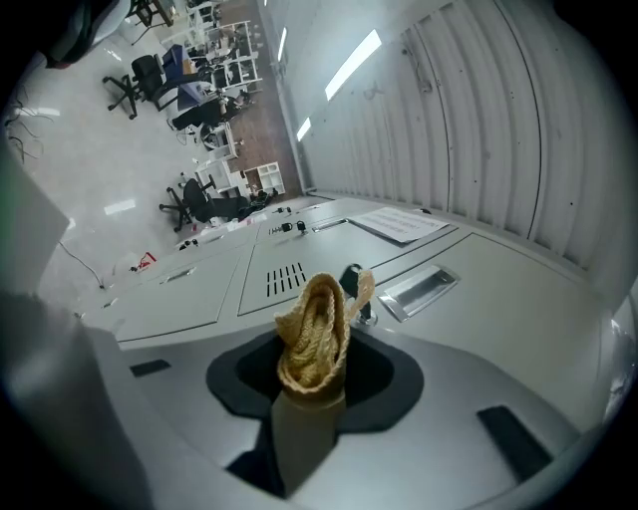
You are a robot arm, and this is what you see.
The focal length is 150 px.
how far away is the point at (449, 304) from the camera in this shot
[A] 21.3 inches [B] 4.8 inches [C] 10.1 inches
[B]

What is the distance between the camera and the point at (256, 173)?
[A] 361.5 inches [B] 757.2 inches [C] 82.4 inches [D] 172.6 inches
[D]

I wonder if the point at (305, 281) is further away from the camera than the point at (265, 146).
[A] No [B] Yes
[A]

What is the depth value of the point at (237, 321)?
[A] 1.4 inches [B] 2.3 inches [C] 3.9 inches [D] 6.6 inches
[D]

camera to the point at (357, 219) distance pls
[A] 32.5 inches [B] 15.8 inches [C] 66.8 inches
[B]

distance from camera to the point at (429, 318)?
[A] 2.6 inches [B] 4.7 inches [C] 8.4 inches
[B]

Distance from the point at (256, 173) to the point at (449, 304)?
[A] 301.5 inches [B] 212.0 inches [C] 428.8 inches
[B]

